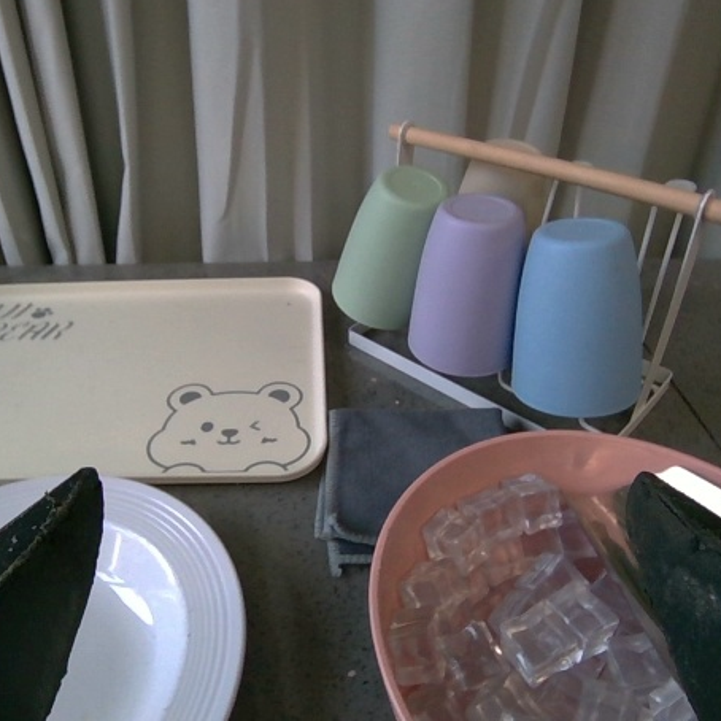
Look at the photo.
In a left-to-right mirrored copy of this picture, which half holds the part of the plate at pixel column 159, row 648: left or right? right
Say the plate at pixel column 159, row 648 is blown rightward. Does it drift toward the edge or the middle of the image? the middle
